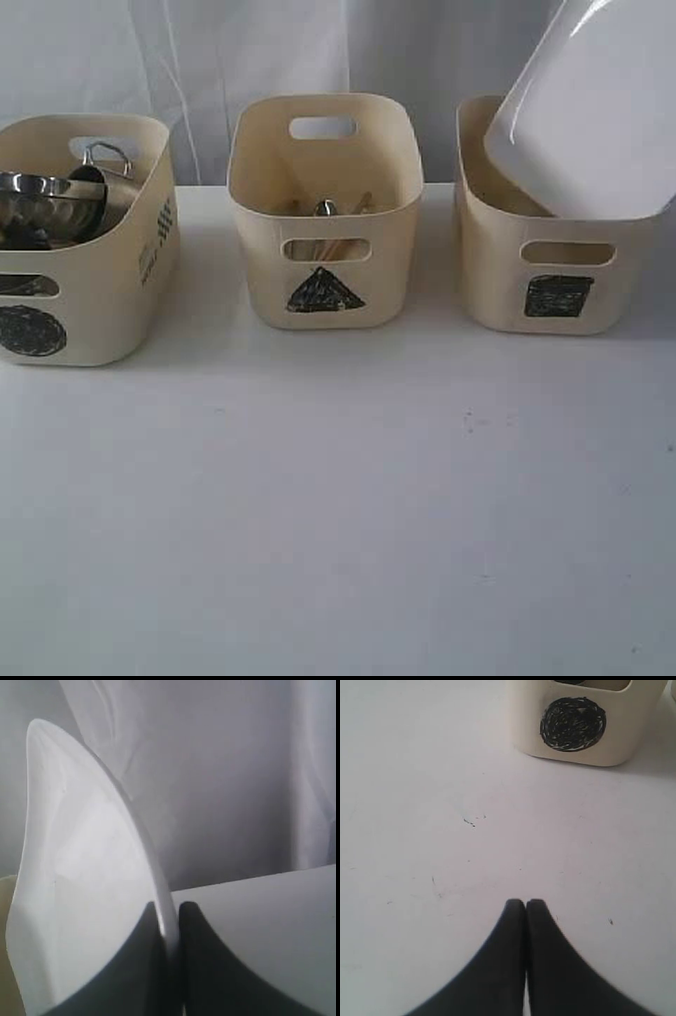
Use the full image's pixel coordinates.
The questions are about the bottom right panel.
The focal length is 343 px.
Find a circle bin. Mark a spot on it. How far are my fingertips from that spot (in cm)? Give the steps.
Where the fingertips would meet: pixel (524, 924), depth ~ 12.0 cm
Circle bin: pixel (577, 729), depth ~ 27.4 cm
Ahead = object depth - fingertip depth = 27.4 - 12.0 = 15.4 cm
Right of the fingertips ~ 4.4 cm
Down from the fingertips ~ -11.4 cm
Distance = sqrt(ahead**2 + right**2 + down**2) = sqrt(15.4**2 + 4.4**2 + (-11.4)**2) = 19.7 cm
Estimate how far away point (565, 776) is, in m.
0.308
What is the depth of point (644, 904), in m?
0.229
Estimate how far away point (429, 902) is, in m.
0.221
